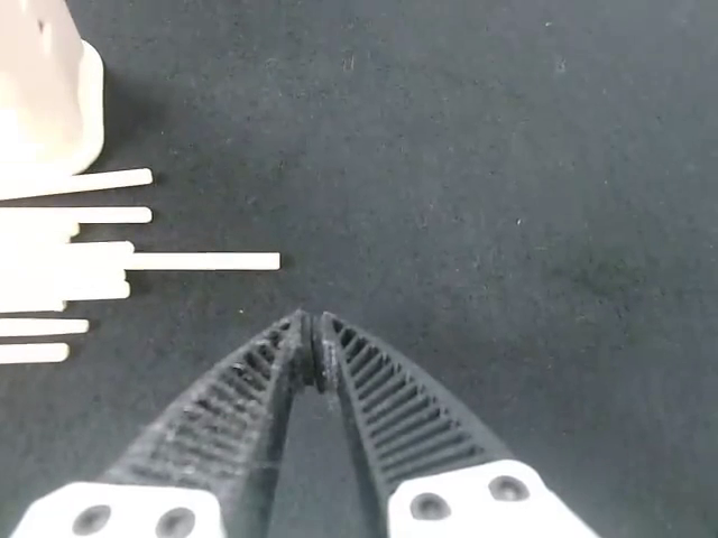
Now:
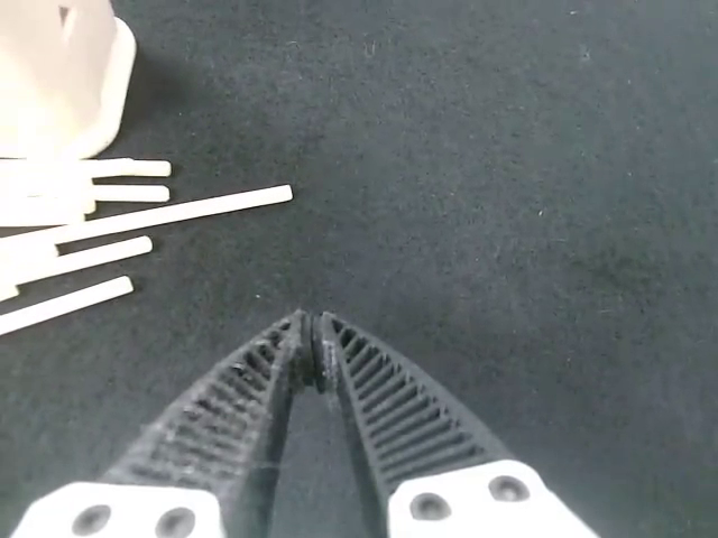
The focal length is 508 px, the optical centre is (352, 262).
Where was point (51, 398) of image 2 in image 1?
[36, 418]
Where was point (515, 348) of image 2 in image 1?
[496, 356]
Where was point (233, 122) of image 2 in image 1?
[215, 140]
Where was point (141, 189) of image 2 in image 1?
[124, 211]
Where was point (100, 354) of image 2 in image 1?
[85, 373]
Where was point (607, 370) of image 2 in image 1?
[587, 376]
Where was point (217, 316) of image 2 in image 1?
[201, 332]
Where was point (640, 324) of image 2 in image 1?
[618, 329]
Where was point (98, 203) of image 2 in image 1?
[81, 225]
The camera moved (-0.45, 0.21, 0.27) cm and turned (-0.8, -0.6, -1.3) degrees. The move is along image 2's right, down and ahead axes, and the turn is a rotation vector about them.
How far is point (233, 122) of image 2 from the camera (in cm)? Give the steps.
In image 1: (215, 140)
Lens distortion: small
Without the rotation = (215, 140) rotated by (0.8, 0.6, 1.3) degrees = (223, 130)
Parallax in x = 223 - 233 = -10 px
Pixels from centre = 223 - 352 = -129 px
Depth = (focal length * move right - pixels from centre * move ahead) / parallax = (508 * (-0.45) - (-129) * 0.27) / (-10) = (-228.6 - (-34.83)) / (-10) = -193.77 / (-10) = 19.4 cm
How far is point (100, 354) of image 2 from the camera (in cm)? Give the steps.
In image 1: (85, 373)
Lens distortion: small
Without the rotation = (85, 373) rotated by (0.8, 0.6, 1.3) degrees = (90, 359)
Parallax in x = 90 - 100 = -10 px
Pixels from centre = 90 - 352 = -262 px
Depth = (focal length * move right - pixels from centre * move ahead) / parallax = (508 * (-0.45) - (-262) * 0.27) / (-10) = (-228.6 - (-70.74)) / (-10) = -157.86 / (-10) = 15.8 cm
